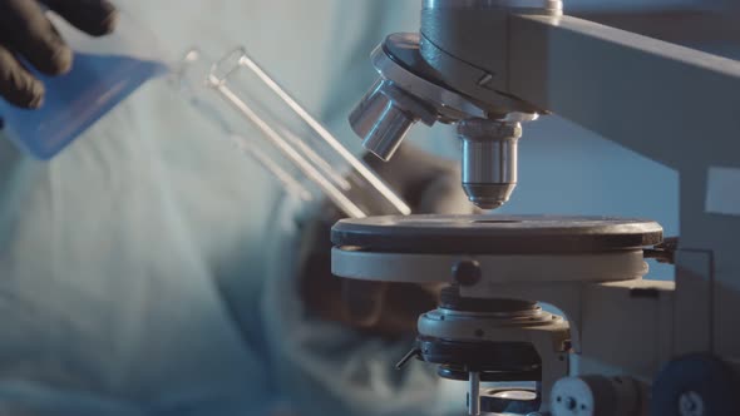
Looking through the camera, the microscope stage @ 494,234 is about 723 mm away.
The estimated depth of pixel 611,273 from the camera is 731 mm.
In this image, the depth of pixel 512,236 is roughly 722 mm.
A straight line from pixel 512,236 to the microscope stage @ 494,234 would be 8 mm long.
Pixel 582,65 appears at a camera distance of 735 mm.
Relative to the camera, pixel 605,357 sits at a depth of 725 mm.
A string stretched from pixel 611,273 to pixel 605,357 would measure 37 mm.
